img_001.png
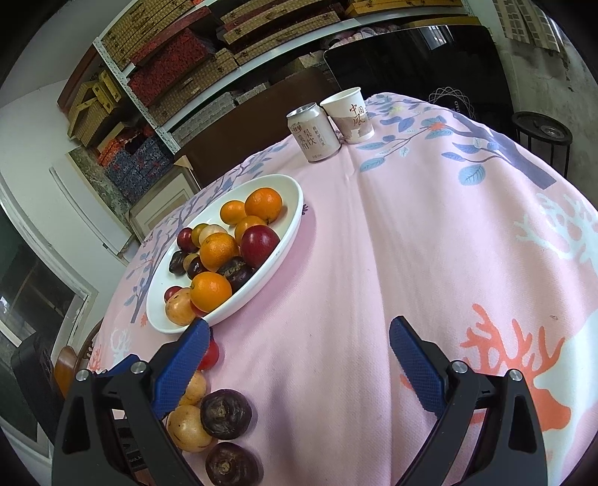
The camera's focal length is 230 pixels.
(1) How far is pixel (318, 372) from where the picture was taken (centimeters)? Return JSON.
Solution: {"result_cm": 14.1}
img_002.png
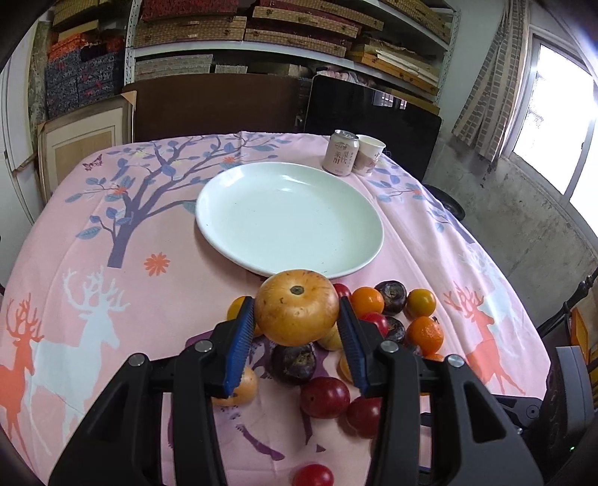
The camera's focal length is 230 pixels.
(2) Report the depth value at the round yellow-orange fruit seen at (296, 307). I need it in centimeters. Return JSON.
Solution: {"result_cm": 10.4}
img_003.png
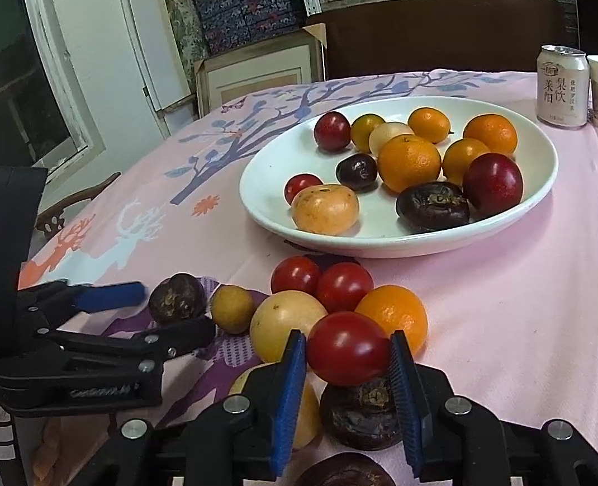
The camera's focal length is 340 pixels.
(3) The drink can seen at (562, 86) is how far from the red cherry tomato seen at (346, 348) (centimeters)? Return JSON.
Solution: {"result_cm": 36.1}
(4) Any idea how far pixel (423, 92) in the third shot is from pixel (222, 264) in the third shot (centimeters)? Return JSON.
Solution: {"result_cm": 37.2}
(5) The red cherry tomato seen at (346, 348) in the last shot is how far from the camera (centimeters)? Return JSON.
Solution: {"result_cm": 11.5}
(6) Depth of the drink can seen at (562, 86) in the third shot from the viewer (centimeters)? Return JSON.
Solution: {"result_cm": 25.8}
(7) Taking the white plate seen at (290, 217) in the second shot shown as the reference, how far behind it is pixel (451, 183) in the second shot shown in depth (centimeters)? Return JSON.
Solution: {"result_cm": 100.4}
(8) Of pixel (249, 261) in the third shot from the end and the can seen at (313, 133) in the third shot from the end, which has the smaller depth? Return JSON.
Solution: {"result": "pixel (249, 261) in the third shot from the end"}
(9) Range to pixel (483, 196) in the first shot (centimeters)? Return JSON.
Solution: {"result_cm": 14.8}
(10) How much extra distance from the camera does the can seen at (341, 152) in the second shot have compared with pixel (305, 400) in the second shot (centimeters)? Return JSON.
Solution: {"result_cm": 29.4}
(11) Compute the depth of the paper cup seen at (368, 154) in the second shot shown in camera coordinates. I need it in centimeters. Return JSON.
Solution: {"result_cm": 46.4}
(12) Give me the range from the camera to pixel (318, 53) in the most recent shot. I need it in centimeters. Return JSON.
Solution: {"result_cm": 109.9}
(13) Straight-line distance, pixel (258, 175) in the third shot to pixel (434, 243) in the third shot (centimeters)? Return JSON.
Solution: {"result_cm": 18.1}
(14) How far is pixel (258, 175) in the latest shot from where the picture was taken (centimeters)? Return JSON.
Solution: {"result_cm": 29.9}
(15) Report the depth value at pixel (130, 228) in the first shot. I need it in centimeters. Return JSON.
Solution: {"result_cm": 129.2}
